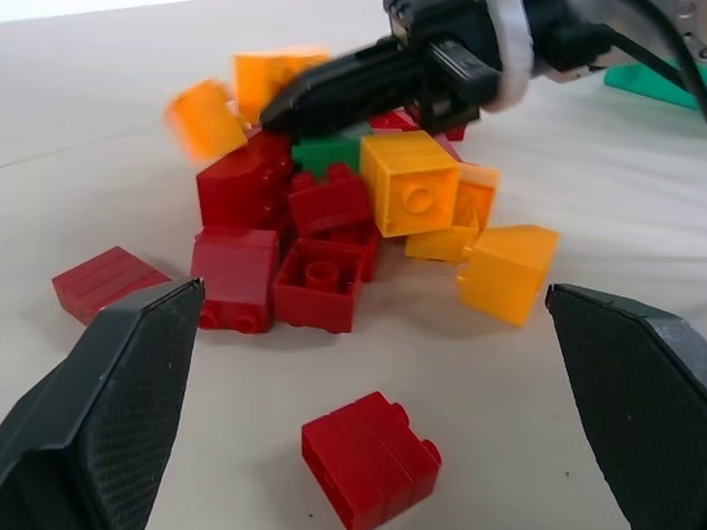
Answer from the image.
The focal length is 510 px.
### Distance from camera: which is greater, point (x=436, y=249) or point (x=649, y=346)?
Point (x=436, y=249)

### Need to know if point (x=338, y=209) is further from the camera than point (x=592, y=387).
Yes

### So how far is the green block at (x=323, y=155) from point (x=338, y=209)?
Approx. 3.2 cm

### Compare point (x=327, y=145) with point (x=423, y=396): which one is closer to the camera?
Point (x=423, y=396)

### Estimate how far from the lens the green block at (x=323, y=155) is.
Approx. 21.9 cm

